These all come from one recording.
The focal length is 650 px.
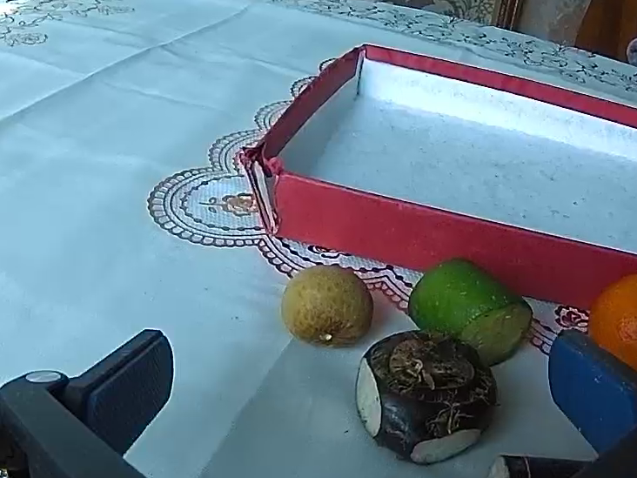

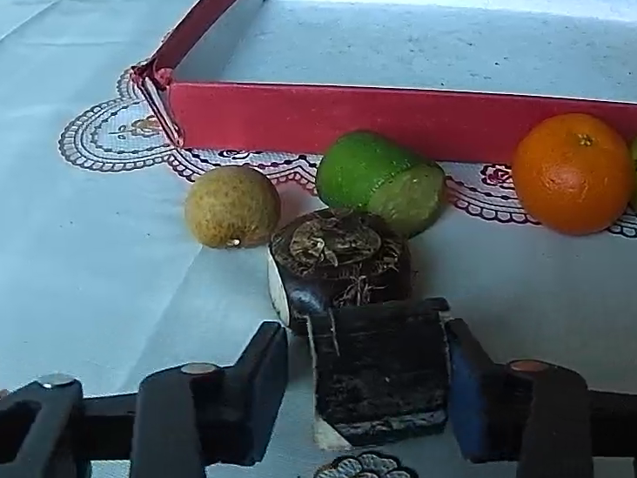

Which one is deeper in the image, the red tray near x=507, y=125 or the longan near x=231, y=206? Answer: red tray
